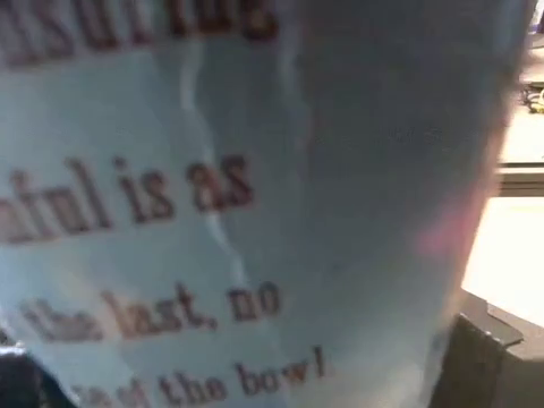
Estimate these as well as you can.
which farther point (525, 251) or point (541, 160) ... point (541, 160)
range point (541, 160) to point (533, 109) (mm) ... 2349
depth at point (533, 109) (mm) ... 2132
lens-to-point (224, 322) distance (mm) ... 48
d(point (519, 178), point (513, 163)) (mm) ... 11
